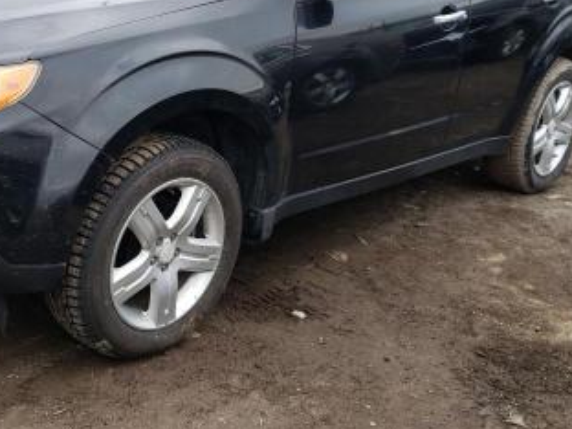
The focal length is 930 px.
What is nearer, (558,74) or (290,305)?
(290,305)

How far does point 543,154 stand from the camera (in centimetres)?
546

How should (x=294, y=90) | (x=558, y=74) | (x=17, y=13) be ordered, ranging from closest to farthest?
(x=17, y=13)
(x=294, y=90)
(x=558, y=74)

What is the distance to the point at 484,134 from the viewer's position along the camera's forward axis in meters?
4.83

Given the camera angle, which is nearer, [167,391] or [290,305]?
[167,391]

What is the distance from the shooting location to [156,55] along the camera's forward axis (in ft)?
9.49

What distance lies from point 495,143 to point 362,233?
907mm

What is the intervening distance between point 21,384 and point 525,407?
1715mm

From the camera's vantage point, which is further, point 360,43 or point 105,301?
point 360,43

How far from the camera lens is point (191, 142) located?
313 cm

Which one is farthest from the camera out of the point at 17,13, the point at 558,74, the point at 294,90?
the point at 558,74

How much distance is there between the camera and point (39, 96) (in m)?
2.63

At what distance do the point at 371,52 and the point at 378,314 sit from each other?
1.05m

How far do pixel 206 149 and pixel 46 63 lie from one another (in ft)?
2.29

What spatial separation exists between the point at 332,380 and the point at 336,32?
1276 millimetres

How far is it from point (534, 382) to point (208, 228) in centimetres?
131

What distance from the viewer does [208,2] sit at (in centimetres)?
315

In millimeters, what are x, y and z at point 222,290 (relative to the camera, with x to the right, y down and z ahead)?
(-235, 280, 3472)

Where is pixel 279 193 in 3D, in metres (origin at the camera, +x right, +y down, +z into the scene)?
(-0.03, -0.08, 3.56)

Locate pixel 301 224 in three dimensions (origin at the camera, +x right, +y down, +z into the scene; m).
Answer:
(0.07, 0.05, 4.64)

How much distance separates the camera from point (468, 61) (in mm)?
4328

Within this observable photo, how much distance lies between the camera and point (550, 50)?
498 cm

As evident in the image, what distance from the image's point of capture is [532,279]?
4.44 meters
